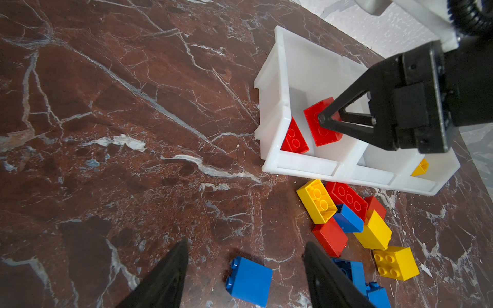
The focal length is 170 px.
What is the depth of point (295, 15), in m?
0.435
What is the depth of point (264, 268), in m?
0.183
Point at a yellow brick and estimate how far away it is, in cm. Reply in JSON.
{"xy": [319, 204], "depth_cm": 23.2}
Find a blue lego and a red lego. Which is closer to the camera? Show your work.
Blue lego: at (249, 280), depth ≈ 17.4 cm
Red lego: at (329, 233), depth ≈ 22.9 cm
Depths: 17.4 < 22.9
Answer: blue lego
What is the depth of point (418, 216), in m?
0.339
